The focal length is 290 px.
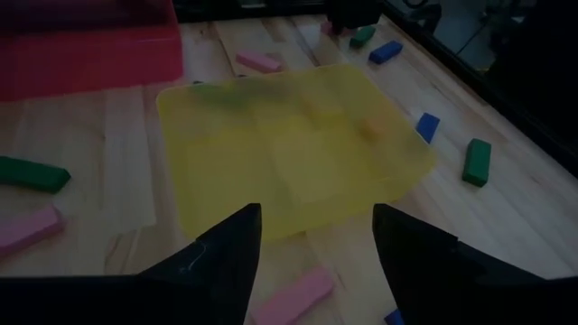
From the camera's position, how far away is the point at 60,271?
25.1 cm

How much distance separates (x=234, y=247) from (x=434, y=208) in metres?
0.321

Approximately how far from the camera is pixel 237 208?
30.8 centimetres

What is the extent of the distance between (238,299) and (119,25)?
56.9 centimetres

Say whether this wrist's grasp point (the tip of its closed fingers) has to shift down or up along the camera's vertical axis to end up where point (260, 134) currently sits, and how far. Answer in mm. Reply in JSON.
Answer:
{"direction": "up", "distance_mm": 55}

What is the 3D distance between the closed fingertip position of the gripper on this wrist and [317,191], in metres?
0.223

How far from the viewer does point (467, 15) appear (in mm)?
2821

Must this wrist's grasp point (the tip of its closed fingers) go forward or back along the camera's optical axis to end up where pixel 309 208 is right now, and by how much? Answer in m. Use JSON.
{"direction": "forward", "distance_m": 0.168}

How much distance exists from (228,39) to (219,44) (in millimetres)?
25

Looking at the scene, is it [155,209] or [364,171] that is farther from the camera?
[364,171]

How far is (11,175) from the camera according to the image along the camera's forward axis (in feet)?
0.953

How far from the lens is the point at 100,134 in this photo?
1.153 feet

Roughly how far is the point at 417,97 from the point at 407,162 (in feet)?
0.598

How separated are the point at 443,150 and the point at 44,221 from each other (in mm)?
462

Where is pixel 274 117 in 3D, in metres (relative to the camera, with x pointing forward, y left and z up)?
(0.402, 0.024, 0.063)

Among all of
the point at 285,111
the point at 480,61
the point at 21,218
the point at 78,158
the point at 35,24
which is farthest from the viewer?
the point at 480,61

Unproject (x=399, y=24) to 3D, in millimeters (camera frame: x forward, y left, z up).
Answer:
(632, -234, 302)

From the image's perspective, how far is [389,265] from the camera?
0.300 feet

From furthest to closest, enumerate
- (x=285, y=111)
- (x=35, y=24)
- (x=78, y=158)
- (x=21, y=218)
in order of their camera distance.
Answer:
(x=35, y=24), (x=285, y=111), (x=78, y=158), (x=21, y=218)

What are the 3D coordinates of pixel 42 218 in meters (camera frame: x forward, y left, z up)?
(0.268, 0.231, -0.051)

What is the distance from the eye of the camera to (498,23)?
2696mm

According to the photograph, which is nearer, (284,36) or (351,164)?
(351,164)

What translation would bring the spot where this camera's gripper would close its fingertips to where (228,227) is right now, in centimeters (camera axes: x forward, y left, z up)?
(-2.7, 2.8, 0.0)

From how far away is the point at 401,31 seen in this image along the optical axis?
623 millimetres

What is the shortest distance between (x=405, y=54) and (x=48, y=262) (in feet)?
1.989

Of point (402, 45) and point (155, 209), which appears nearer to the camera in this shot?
point (155, 209)

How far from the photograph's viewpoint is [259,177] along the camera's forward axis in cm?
33.6
